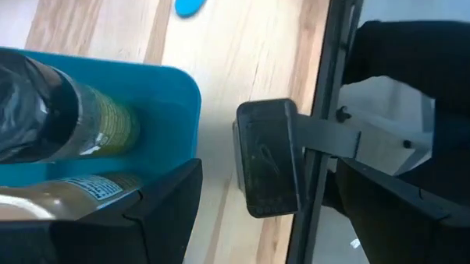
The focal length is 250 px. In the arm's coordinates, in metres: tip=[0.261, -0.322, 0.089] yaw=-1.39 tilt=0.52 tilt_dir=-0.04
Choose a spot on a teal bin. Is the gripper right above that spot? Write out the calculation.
Teal bin: at (156, 89)
Spot straight below the gripper: (267, 169)
Offset right in the image ≈ -0.066 m
Offset up in the image ≈ 0.054 m
Image right, in the arm's axes = (cos(yaw), sin(yaw)) = (cos(-1.39), sin(-1.39)) = (0.180, -0.984)
Image up, in the arm's axes = (-sin(yaw), cos(yaw)) = (0.984, 0.180)
Move = offset right · image right + offset up · image up = -0.066 · (0.180, -0.984) + 0.054 · (0.984, 0.180) = (0.041, 0.075) m
New position = tip + move = (0.261, -0.322) + (0.041, 0.075) = (0.302, -0.247) m
Length of the move = √(0.041² + 0.075²) = 0.085 m
Lined up (within 0.02 m)? 0.085 ≥ 0.02, so no
